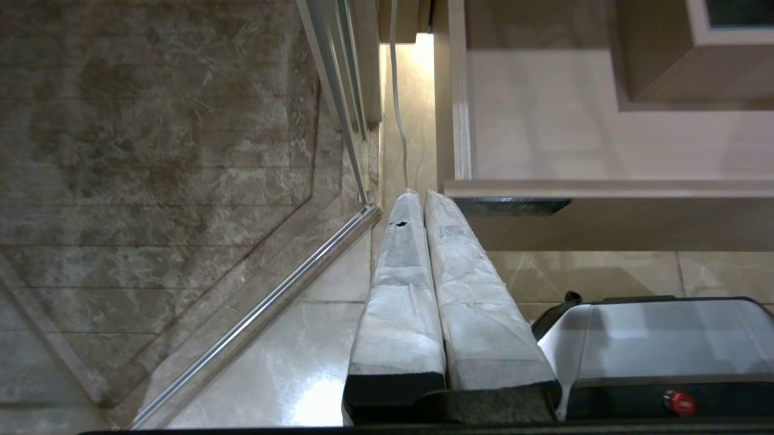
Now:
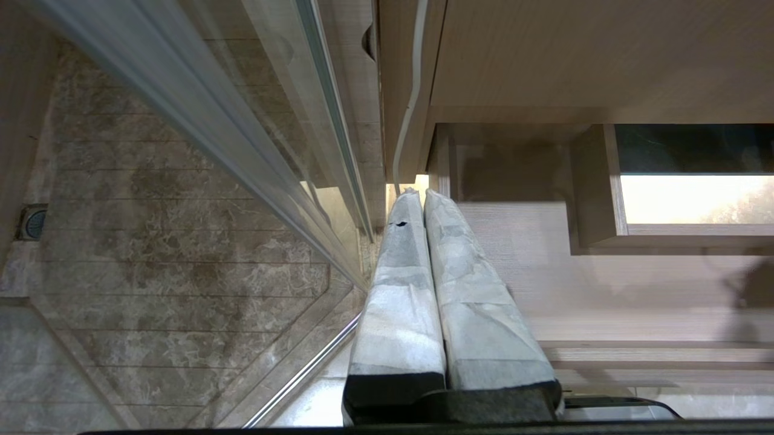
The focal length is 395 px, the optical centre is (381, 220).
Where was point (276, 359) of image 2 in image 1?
[246, 278]
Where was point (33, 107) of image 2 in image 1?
out of view
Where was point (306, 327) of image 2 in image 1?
[283, 241]
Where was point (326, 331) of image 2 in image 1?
[307, 242]
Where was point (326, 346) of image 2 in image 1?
[307, 260]
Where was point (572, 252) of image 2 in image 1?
[620, 108]
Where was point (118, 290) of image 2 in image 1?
[58, 200]
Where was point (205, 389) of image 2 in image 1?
[159, 314]
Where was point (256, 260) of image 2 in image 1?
[225, 164]
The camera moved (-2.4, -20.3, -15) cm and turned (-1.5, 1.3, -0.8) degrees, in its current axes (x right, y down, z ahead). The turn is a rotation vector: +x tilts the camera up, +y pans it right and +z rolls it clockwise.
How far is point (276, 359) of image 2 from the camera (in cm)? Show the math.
In image 1: (246, 278)
Lens distortion: small
With the camera's turn undone = (246, 278) rotated by (1.5, -1.3, 0.8) degrees = (236, 266)
Disparity in y = 266 - 359 = -93 px
Pixels from centre = 266 - 220 = 46 px
Depth = (focal length * move down - pixels from centre * move ahead) / disparity = (395 * (-20.3) - 46 * (-15)) / (-93) = (-8018.5 - (-690)) / (-93) = -7328.5 / (-93) = 78.8 cm
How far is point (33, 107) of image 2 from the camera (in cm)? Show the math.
In image 1: out of view, so can't triangulate
Estimated depth ~ 87.6 cm
